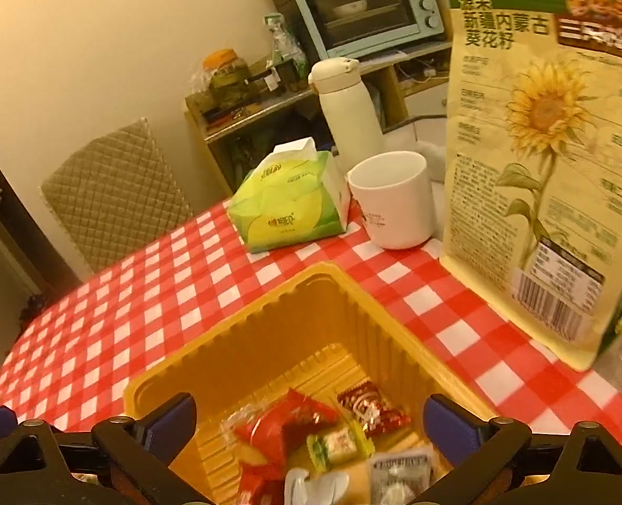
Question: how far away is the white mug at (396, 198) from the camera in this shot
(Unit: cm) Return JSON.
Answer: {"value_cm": 37.5}

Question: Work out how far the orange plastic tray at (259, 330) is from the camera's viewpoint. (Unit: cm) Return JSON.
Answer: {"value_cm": 32.6}

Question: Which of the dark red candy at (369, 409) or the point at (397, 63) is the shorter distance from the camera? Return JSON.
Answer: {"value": "dark red candy at (369, 409)"}

